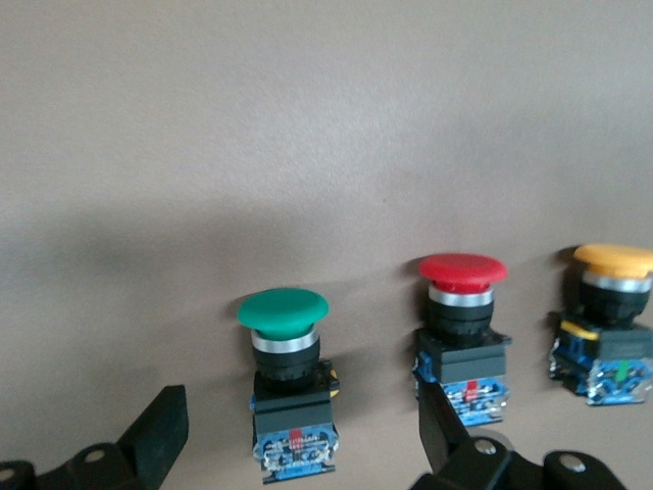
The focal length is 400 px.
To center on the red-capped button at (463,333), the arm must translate right.
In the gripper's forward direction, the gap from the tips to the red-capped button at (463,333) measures 1.2 cm.
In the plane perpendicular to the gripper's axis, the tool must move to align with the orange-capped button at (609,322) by 14.9 cm to the right and 1.9 cm up.
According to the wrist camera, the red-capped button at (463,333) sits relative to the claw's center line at 2.0 cm up.
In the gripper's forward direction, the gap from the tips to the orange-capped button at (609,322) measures 3.0 cm.
